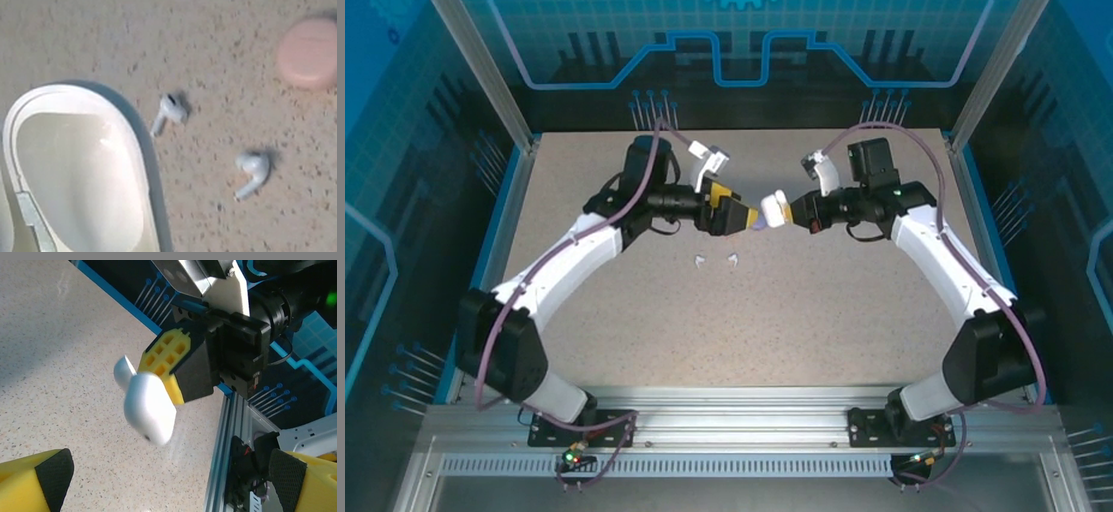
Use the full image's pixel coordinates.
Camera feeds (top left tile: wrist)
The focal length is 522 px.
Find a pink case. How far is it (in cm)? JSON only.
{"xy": [315, 50], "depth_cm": 32.2}
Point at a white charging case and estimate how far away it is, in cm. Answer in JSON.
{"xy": [79, 177], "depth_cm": 9.4}
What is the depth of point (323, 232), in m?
0.304
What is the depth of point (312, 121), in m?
0.329
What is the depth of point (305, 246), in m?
0.306
